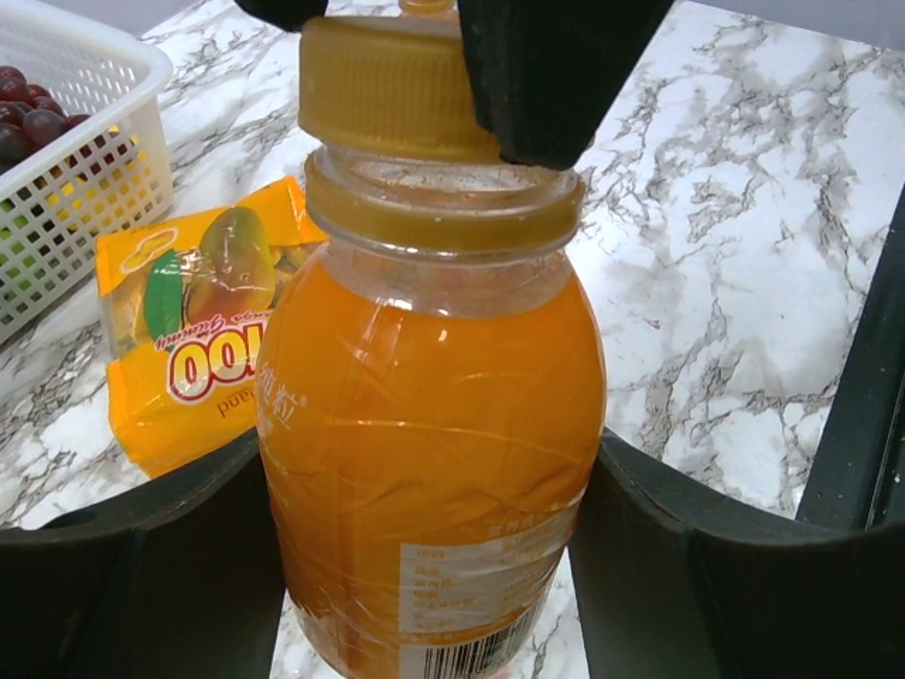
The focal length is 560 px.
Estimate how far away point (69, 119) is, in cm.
33.0
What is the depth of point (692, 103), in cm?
47.7
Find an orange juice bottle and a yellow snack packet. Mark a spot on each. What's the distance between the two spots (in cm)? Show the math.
Orange juice bottle: pixel (431, 382), depth ≈ 7.4 cm
Yellow snack packet: pixel (193, 283), depth ≈ 28.2 cm
Difference across the image ≈ 13.6 cm
Depth difference = 28.2 − 7.4 = 20.8 cm
Distance = √(difference across the image² + depth difference²) = √(13.6² + 20.8²) = 24.9 cm
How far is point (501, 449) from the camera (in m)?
0.077
